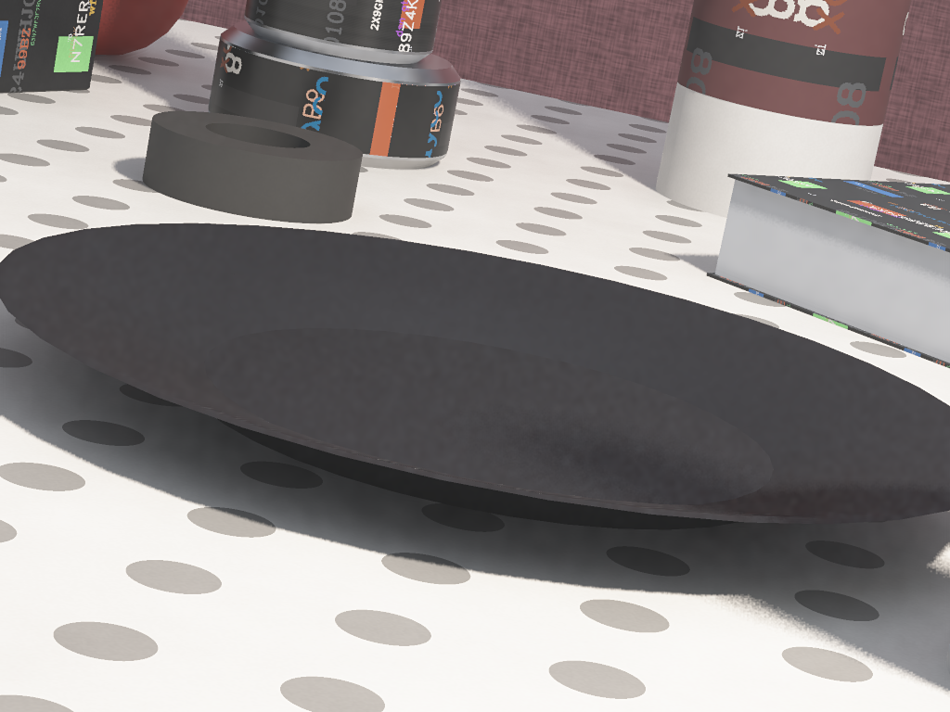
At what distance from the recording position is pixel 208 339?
1.961 ft

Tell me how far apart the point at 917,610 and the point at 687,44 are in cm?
46.7

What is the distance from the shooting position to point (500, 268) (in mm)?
685

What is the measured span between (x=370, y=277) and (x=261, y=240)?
0.03 meters

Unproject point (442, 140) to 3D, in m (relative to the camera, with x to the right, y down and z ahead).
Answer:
(-0.011, -0.075, 0.916)

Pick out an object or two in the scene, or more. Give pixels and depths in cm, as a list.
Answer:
- can (340, 97): 88.4 cm

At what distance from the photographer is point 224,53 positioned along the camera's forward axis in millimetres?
907

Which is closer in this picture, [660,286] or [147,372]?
[147,372]

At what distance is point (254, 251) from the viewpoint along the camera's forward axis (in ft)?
2.15

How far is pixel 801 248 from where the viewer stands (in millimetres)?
793

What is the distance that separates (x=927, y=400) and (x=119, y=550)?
0.23m

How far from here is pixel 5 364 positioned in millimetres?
563

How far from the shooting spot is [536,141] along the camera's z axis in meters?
1.03

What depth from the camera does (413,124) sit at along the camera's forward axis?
0.90 meters

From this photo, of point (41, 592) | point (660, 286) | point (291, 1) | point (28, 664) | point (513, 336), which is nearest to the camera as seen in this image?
point (28, 664)

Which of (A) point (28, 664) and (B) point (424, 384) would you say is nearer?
(A) point (28, 664)

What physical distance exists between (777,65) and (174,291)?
0.36 meters

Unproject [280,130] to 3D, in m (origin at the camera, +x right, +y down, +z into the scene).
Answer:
(-0.060, -0.070, 0.817)
